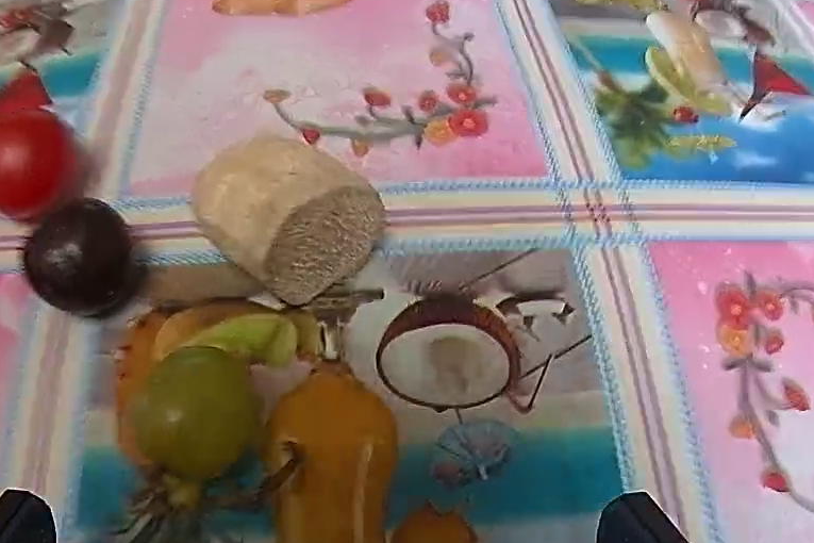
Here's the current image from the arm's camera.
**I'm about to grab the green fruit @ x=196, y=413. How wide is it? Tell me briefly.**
The green fruit @ x=196, y=413: about 25 millimetres.

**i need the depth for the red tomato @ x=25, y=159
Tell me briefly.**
That's 162 millimetres.

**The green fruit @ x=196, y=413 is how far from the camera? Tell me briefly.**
Its depth is about 125 millimetres.

